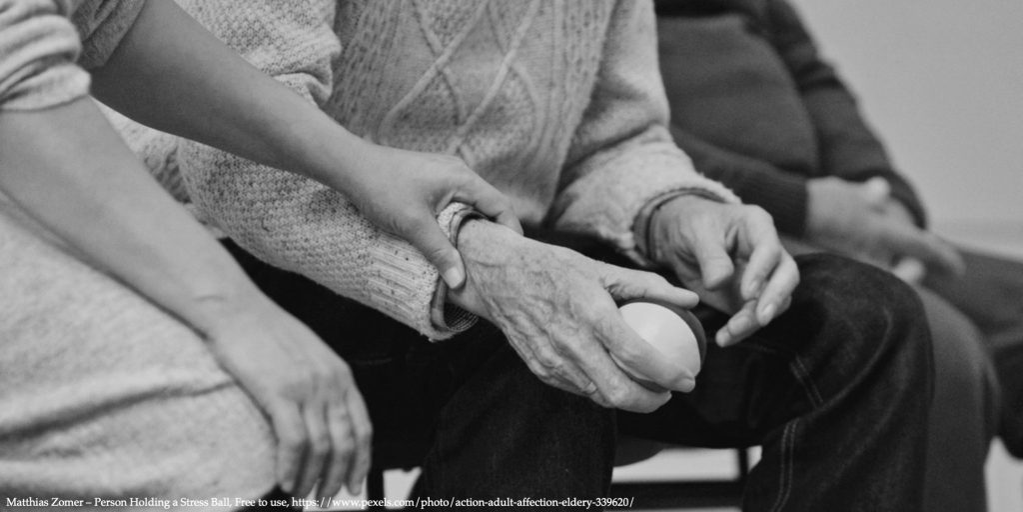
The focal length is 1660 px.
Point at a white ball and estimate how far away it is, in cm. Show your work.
Location: (662, 336)
Edges: (625, 304), (698, 370)
Size in pixels = √((698 − 625)² + (370 − 304)²) = 98 px
True size ≈ 6.2 cm
Depth = focal length × true size / size in pixels = 1660 × 6.2 / 98 = 105.0 cm
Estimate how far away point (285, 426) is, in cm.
90.5
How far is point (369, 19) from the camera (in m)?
1.205
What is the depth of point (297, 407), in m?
0.913
